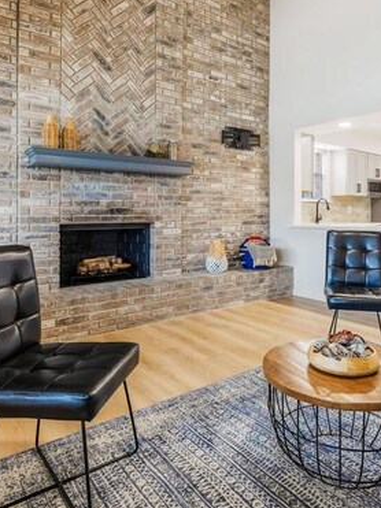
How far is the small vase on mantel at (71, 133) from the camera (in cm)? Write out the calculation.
Edge pixels: (70, 116), (70, 150)
True size ≈ 30.6 cm
Size in pixels = 150 − 116 = 34 px
Focal length ≈ 400 px
Distance = focal length × true size ÷ size in pixels = 400 × 30.6 ÷ 34 = 360.0 cm
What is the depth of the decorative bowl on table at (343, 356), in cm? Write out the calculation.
Edge pixels: (306, 354), (378, 354)
True size ≈ 30.5 cm
Size in pixels = 378 − 306 = 72 px
Distance = focal length × true size ÷ size in pixels = 400 × 30.5 ÷ 72 = 169.4 cm
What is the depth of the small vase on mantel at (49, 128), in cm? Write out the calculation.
Edge pixels: (51, 113), (50, 148)
True size ≈ 31.3 cm
Size in pixels = √((51 − 50)² + (148 − 113)²) = 35 px
Distance = focal length × true size ÷ size in pixels = 400 × 31.3 ÷ 35 = 357.7 cm
